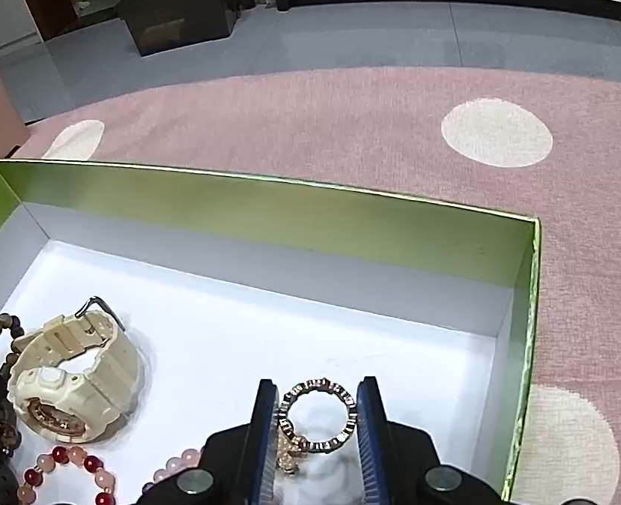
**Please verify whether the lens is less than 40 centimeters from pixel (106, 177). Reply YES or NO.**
YES

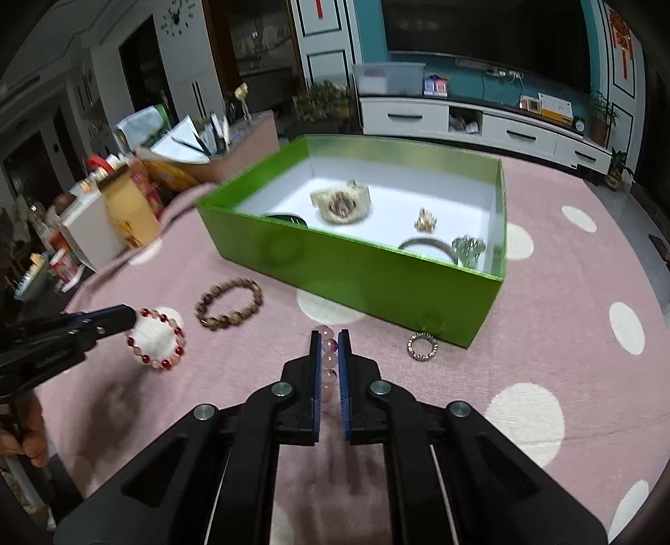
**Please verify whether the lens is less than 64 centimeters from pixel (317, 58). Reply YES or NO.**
NO

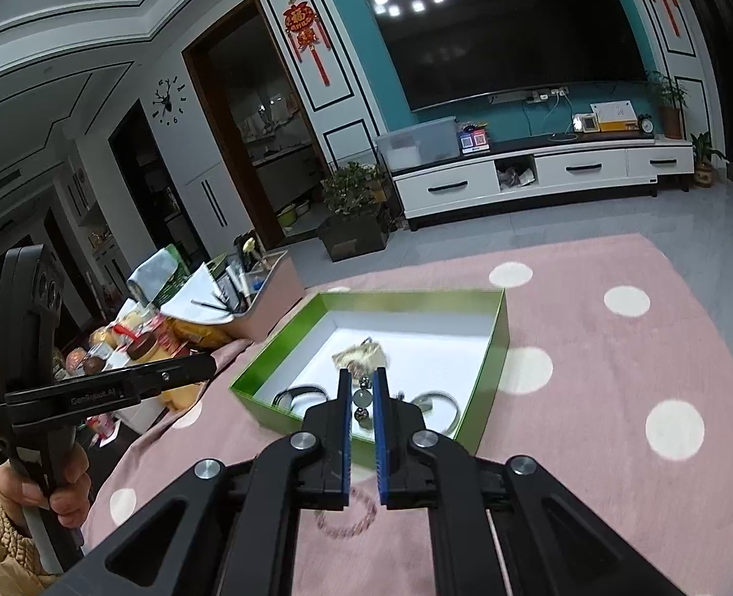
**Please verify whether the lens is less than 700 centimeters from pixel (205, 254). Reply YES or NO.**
YES

